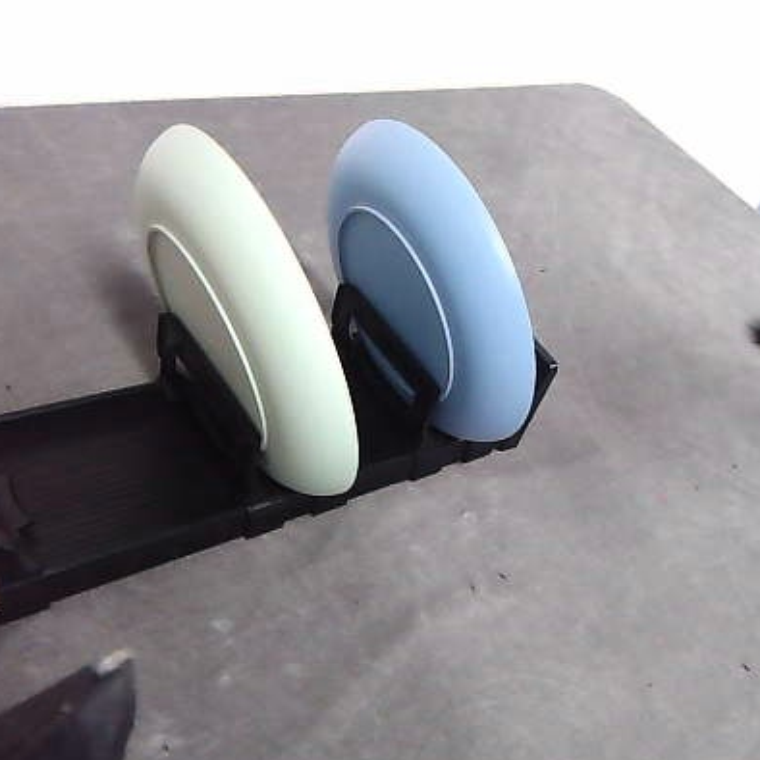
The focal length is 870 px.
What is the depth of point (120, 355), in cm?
55.8
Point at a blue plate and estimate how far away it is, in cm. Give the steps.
Position in the image: (419, 245)
Edge pixels: (347, 140), (525, 417)
Span in the image = √((525 − 347)² + (417 − 140)²) = 329 px
Physical span ≈ 18.2 cm
Depth = focal length × physical span / span in the image = 870 × 18.2 / 329 = 48.1 cm
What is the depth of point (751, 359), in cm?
80.7
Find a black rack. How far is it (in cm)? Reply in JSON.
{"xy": [80, 492], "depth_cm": 47.6}
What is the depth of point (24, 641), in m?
0.42
